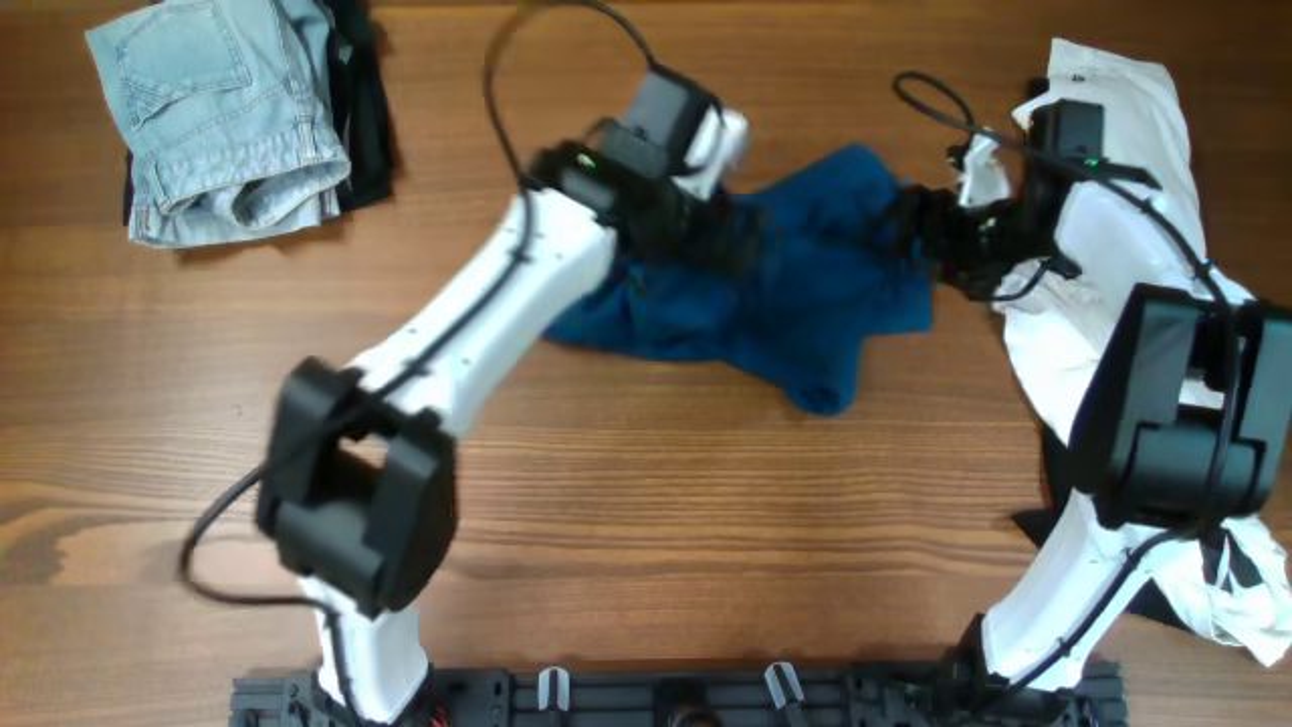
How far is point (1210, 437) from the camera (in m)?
0.507
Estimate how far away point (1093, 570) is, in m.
0.574
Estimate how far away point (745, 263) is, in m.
0.745
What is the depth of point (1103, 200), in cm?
63.6
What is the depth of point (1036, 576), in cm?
63.2
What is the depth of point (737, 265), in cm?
74.8
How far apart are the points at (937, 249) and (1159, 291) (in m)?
0.323
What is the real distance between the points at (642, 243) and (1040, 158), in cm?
38.1
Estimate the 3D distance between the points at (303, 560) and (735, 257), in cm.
40.4
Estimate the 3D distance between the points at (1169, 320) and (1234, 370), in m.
0.076
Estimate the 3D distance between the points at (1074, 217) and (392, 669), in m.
0.574
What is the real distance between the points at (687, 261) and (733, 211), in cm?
5.5
